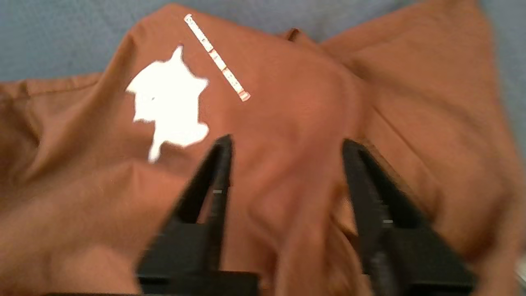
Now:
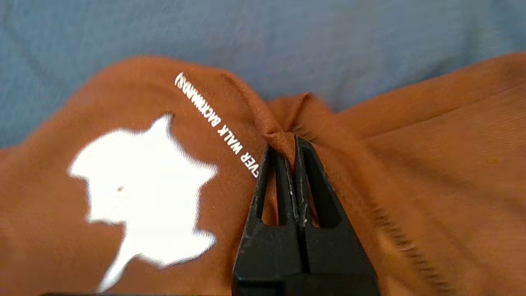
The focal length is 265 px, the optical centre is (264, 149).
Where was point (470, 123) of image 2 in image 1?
[416, 45]
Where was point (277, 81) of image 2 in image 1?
[272, 21]
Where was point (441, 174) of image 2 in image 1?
[391, 86]
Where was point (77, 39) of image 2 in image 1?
out of view
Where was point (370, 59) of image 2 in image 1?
[344, 0]
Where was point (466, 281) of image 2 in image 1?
[402, 162]
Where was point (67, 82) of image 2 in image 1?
[128, 30]
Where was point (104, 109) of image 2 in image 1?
[153, 46]
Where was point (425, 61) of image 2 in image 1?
[389, 0]
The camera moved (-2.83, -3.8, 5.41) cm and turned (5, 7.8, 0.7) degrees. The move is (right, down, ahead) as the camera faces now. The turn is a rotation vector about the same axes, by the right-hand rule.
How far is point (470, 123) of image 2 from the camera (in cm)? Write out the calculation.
Same point in image 1: (416, 45)
Lens distortion: small
Corrected for the turn = (416, 45) rotated by (-5, -7.8, -0.7) degrees = (367, 75)
Shift in x = 367 - 470 = -103 px
Pixels from centre = 367 - 264 = 103 px
Depth = (focal length · move right - pixels from centre · move ahead) / shift = (265 · (-2.83) - 103 · 5.41) / (-103) = (-749.95 - 557.23) / (-103) = -1307.18 / (-103) = 12.7 cm
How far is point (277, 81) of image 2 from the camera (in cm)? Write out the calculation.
Same point in image 1: (272, 21)
Lens distortion: small
Corrected for the turn = (272, 21) rotated by (-5, -7.8, -0.7) degrees = (235, 48)
Shift in x = 235 - 277 = -42 px
Pixels from centre = 235 - 264 = -29 px
Depth = (focal length · move right - pixels from centre · move ahead) / shift = (265 · (-2.83) - (-29) · 5.41) / (-42) = (-749.95 - (-156.89)) / (-42) = -593.06 / (-42) = 14.1 cm
